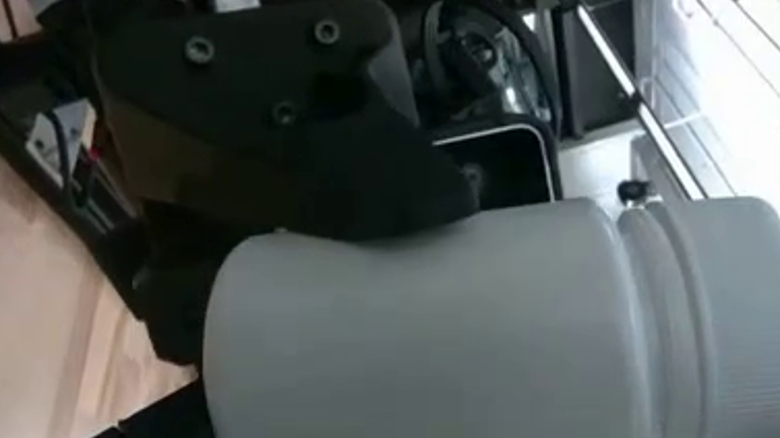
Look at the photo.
**Question:** Move the jaws to point at the bottle near [485, 368]: how far each way (mm)? Format: JSON Positive means right and down.
**Answer:** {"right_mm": -8, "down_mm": -20}

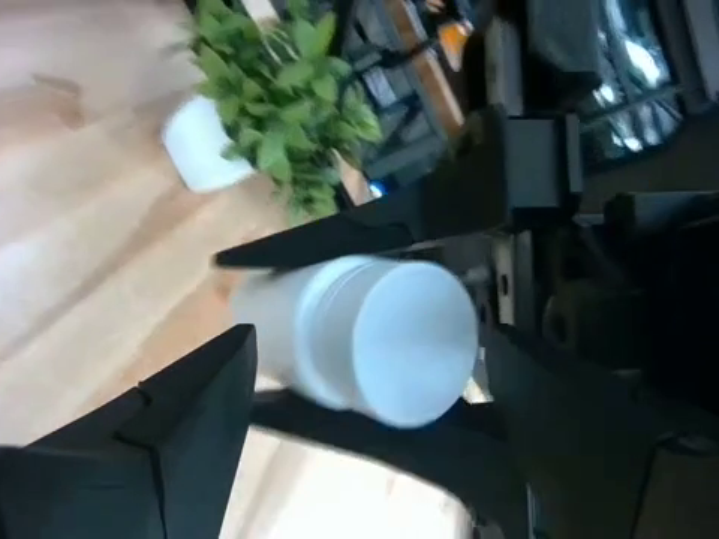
**Question:** Move the jaws to point at the pill bottle: how far each way (mm)? Format: JSON Use signs: + is right and down.
**Answer:** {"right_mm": -5, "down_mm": -4}

